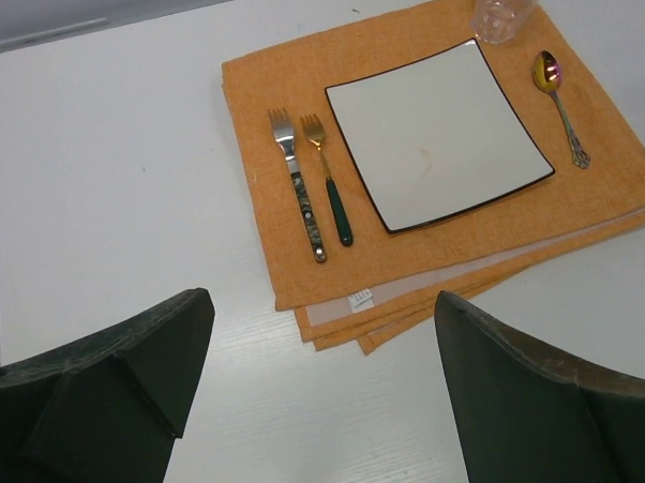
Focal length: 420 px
So how far away from us is the surface at column 471, row 31 in this picture, in mm? No need to be exact. Use a full sentence.
Answer: In this image, the depth of the surface at column 471, row 31 is roughly 571mm.
How much distance separates the camera from the surface at column 494, row 390, in mm? No need to be exact. Use a full sentence.
Answer: The surface at column 494, row 390 sits 90mm from the camera.
Is it more than 1000mm from the camera to the surface at column 496, row 206? (yes/no)
Answer: no
